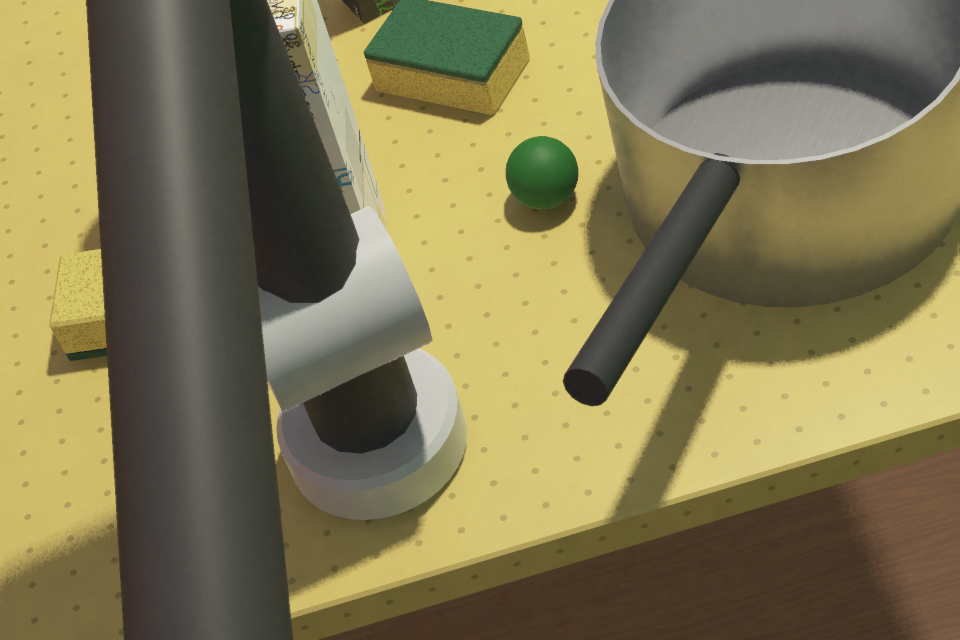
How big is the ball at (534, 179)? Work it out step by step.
True size ≈ 4.1 cm
Edge pixels: (516, 198), (567, 147)
Size in pixels = sqrt((567 - 516)^2 + (198 - 147)^2) = 72 px
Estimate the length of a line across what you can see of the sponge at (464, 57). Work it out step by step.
True size ≈ 9.5 cm
Edge pixels: (373, 38), (521, 69)
Size in pixels = sqrt((521 - 373)^2 + (69 - 38)^2) = 151 px
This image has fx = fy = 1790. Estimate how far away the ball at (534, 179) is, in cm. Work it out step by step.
Distance = focal length * true size / size in pixels = 1790 * 4.1 / 72 = 101.9 cm
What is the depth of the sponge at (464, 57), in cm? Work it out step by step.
Distance = focal length * true size / size in pixels = 1790 * 9.5 / 151 = 112.6 cm
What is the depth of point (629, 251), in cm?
102.2
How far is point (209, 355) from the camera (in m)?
0.62
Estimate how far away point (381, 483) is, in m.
0.91
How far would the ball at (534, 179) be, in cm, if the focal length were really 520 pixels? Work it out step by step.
Distance = focal length * true size / size in pixels = 520 * 4.1 / 72 = 29.6 cm
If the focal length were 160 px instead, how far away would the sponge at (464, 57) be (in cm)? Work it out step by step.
Distance = focal length * true size / size in pixels = 160 * 9.5 / 151 = 10.1 cm
